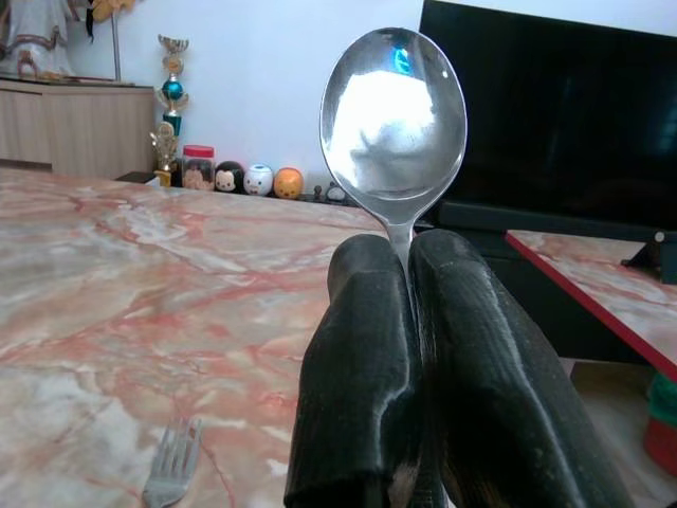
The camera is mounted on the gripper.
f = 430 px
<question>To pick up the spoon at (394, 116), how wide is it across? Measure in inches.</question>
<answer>1.7 inches.</answer>
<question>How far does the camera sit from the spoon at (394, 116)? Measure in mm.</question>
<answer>114 millimetres.</answer>
